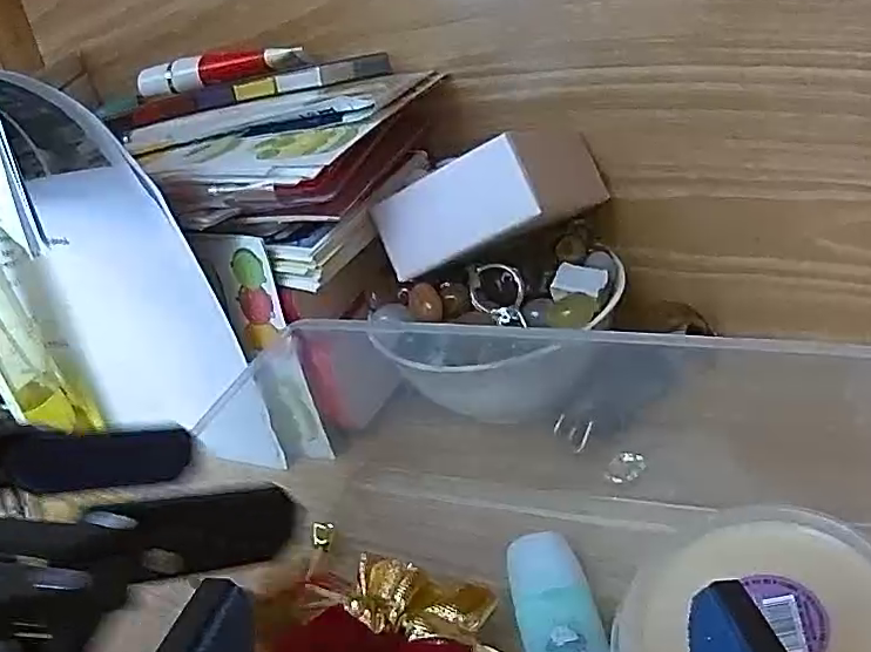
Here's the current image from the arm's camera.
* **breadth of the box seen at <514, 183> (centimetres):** 4
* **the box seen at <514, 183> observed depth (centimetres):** 25
